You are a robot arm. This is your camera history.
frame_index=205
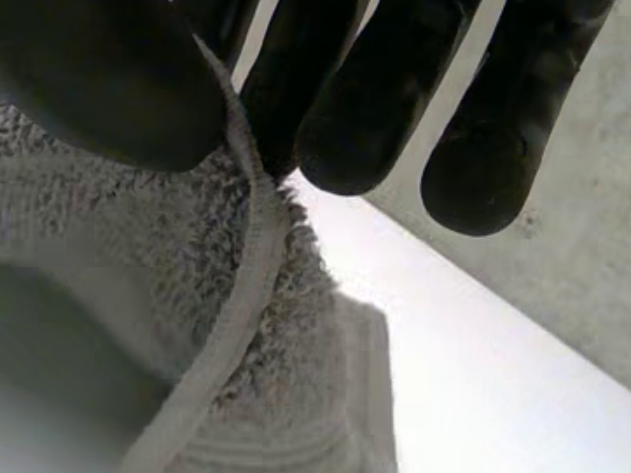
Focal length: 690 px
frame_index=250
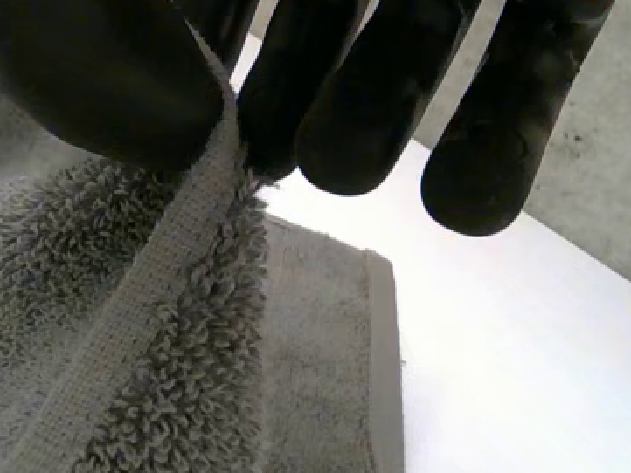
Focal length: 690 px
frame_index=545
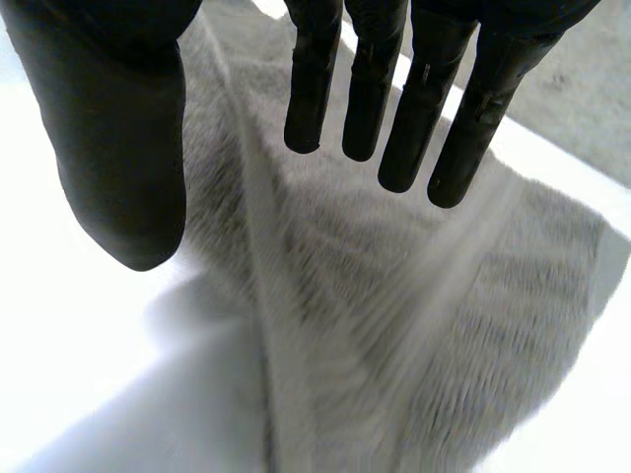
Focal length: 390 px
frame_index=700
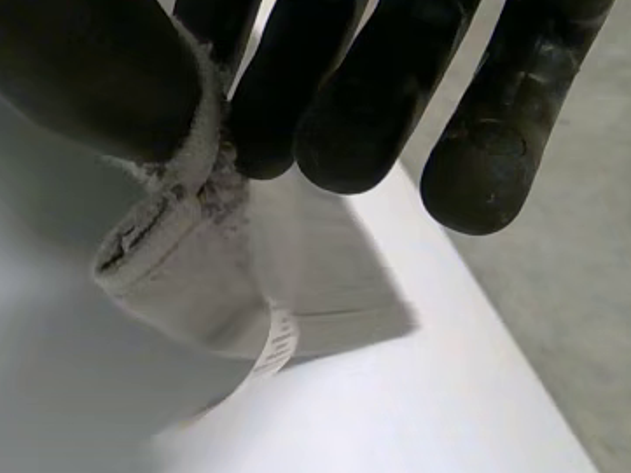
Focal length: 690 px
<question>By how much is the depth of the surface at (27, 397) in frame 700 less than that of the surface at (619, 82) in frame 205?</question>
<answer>15.1 in.</answer>
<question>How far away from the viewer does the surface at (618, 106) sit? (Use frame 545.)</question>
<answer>About 20.3 in.</answer>
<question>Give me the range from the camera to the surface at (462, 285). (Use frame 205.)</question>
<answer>About 26.2 in.</answer>
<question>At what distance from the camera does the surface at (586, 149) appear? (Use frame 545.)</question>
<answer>About 21.8 in.</answer>
